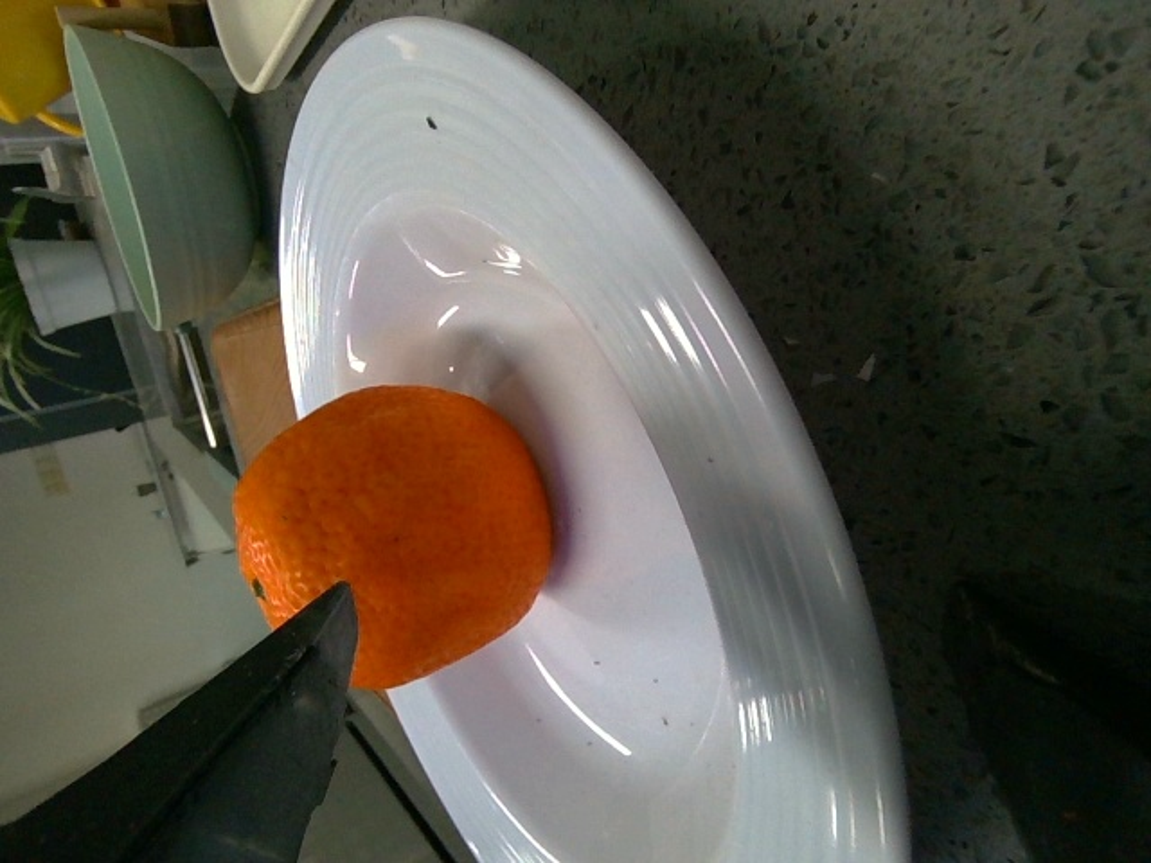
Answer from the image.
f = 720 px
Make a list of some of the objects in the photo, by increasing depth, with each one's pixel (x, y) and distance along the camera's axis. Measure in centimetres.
1. white plate: [696, 675]; 15.3 cm
2. light green bowl: [173, 175]; 29.0 cm

